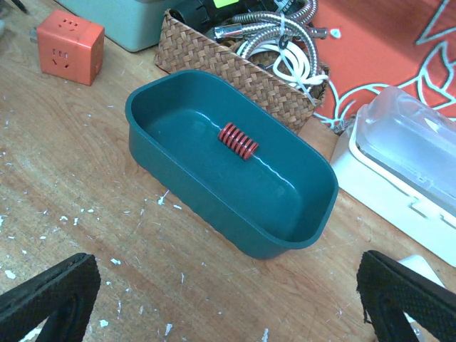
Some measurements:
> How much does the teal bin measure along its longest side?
Estimated 0.241 m.
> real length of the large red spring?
0.052 m.
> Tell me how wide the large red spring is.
Just about 0.028 m.
